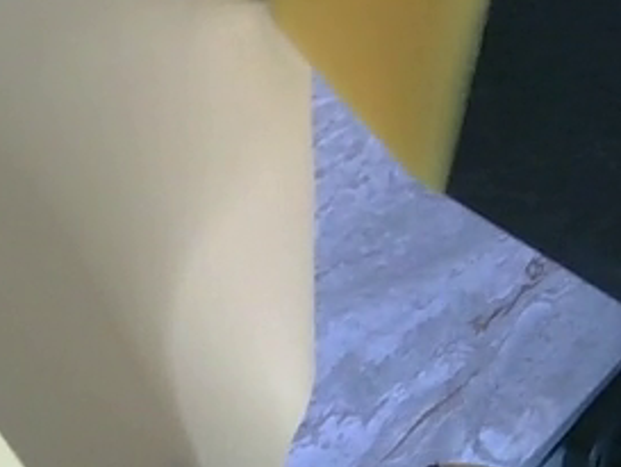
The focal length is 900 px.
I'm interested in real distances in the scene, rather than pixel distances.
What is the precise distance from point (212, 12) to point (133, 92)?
1.7 cm

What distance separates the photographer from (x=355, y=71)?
10.8 cm

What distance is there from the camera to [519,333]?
0.839 feet

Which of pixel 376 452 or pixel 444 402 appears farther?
pixel 444 402

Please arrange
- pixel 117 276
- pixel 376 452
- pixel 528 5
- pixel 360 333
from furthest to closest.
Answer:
1. pixel 376 452
2. pixel 360 333
3. pixel 117 276
4. pixel 528 5

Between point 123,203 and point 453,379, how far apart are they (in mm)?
140

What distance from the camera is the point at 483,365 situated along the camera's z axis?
243mm

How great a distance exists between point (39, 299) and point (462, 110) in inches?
2.04

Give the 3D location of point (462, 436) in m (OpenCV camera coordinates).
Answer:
(0.042, 0.055, 0.250)

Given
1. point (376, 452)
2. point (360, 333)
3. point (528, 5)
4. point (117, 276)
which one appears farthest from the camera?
point (376, 452)

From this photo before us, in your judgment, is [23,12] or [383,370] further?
[383,370]

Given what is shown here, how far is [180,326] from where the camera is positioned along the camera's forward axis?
130mm

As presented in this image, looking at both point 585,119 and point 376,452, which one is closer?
point 585,119

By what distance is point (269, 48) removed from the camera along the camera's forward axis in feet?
0.42

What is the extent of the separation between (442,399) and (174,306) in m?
0.12

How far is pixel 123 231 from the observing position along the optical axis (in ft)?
0.37

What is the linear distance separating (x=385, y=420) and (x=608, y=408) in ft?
0.57

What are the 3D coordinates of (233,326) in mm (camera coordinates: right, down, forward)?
(-12, 15, 143)

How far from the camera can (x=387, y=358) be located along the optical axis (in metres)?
0.20

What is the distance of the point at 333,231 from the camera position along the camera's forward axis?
16.1 centimetres

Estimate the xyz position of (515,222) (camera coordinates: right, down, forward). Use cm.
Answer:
(2.4, -0.1, 10.4)

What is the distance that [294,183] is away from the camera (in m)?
0.15

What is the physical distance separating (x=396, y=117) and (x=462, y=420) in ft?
0.52
